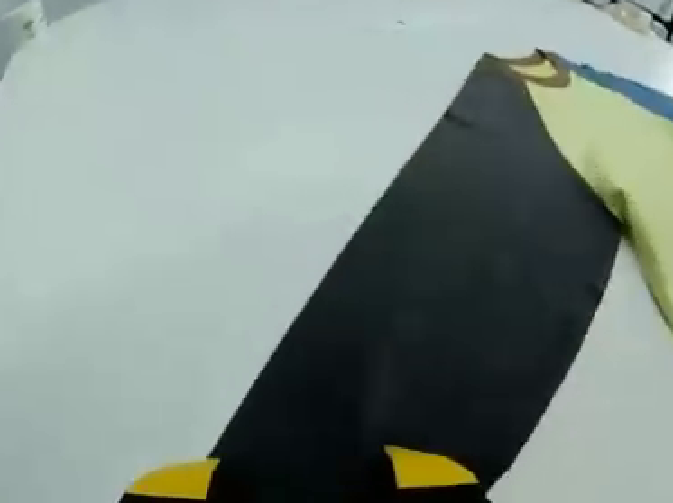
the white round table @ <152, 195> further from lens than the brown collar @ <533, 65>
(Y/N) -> N
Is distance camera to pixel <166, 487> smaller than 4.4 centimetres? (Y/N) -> N
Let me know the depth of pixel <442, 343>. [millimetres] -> 153 millimetres
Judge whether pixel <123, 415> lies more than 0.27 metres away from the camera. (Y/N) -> N
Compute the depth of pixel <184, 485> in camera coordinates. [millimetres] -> 76 millimetres
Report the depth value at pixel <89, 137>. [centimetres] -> 23.9 centimetres
